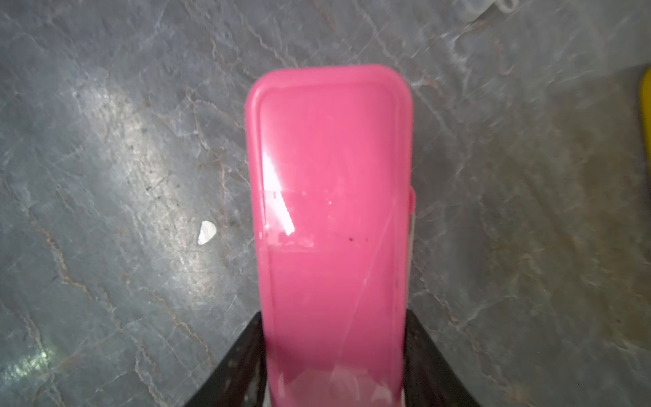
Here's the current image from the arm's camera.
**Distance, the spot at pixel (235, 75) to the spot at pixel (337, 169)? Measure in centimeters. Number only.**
9.5

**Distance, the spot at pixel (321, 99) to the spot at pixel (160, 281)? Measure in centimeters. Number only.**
12.4

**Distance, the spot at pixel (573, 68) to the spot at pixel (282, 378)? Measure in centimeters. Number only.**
23.4

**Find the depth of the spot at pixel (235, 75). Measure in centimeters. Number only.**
12.2

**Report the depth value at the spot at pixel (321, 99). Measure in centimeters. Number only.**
6.2

